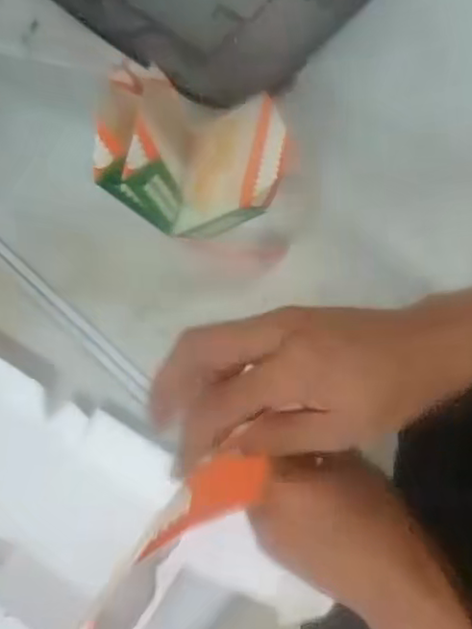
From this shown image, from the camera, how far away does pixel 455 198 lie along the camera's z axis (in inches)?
24.59

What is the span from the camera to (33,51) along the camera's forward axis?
2.295ft

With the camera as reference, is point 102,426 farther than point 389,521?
Yes

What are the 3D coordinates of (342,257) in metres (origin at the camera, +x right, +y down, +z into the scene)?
(0.102, -0.054, 0.614)

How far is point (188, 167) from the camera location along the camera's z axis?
563 mm

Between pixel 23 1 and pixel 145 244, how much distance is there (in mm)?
317

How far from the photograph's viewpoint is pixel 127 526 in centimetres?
58.3

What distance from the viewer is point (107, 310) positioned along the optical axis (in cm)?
62.5

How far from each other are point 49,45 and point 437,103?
1.364 ft

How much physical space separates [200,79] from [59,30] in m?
0.177

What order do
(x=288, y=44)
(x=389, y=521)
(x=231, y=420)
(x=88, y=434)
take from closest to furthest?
(x=231, y=420), (x=389, y=521), (x=88, y=434), (x=288, y=44)

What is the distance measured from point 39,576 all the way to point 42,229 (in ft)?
1.045

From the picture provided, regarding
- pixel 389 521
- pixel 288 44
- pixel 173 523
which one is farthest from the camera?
pixel 288 44

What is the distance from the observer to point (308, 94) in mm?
671

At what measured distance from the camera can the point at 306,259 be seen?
614mm

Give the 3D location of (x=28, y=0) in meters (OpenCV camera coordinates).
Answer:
(-0.222, -0.337, 0.706)

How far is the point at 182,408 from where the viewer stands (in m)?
0.301

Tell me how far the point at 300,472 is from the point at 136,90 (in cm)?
33.6

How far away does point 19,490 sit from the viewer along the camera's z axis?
58.7 cm

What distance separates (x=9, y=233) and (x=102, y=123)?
203mm

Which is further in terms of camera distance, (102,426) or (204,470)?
(102,426)

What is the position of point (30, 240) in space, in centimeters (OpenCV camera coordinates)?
(-20.0, -7.2, 64.4)

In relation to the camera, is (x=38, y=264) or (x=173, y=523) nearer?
(x=173, y=523)
